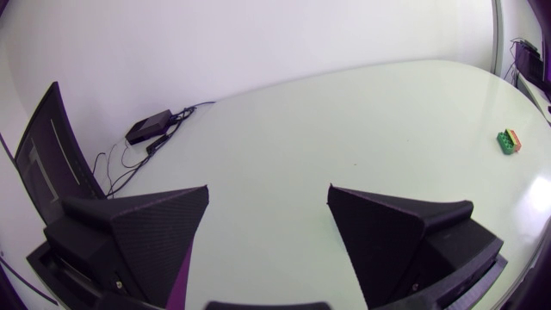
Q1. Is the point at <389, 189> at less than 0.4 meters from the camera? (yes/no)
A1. yes

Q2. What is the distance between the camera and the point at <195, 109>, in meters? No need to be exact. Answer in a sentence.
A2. The point at <195, 109> has a depth from the camera of 0.81 meters.

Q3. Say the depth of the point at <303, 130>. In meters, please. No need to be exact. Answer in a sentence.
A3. The point at <303, 130> has a depth from the camera of 0.49 meters.

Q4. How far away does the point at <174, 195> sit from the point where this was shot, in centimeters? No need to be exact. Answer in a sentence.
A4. The estimated depth of the point at <174, 195> from the camera is 7 centimeters.

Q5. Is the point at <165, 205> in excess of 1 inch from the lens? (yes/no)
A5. yes

